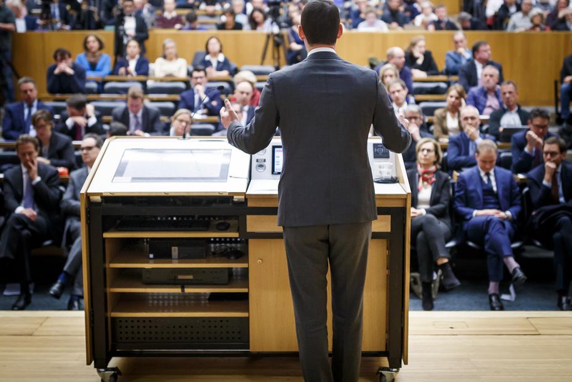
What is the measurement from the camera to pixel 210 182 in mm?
2855

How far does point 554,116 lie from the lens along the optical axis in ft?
25.8

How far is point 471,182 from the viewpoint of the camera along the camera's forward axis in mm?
4782

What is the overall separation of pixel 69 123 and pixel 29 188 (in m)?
1.19

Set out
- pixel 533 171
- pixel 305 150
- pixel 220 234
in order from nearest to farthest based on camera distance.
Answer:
1. pixel 305 150
2. pixel 220 234
3. pixel 533 171

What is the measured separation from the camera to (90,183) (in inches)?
111

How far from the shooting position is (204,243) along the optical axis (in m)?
2.94

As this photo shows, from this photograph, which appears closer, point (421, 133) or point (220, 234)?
point (220, 234)

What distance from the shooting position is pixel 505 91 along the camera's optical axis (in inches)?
243

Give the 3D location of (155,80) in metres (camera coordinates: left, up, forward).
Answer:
(1.31, 1.11, 7.57)

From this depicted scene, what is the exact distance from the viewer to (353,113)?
2.38 m

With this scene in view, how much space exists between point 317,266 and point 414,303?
2224 millimetres

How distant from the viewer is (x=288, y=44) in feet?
27.4

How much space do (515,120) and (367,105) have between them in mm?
4123

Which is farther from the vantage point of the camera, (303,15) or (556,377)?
(556,377)

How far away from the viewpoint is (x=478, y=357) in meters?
3.09

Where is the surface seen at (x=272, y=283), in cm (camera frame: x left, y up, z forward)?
(5, -35, 287)

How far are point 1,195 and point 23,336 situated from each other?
6.09 feet

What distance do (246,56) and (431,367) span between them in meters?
5.98

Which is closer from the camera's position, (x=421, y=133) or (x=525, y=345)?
(x=525, y=345)

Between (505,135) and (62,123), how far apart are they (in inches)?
141

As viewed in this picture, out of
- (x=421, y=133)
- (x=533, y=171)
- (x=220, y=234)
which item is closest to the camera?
(x=220, y=234)

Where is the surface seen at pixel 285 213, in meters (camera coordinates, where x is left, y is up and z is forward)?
(0.00, -0.07, 2.40)
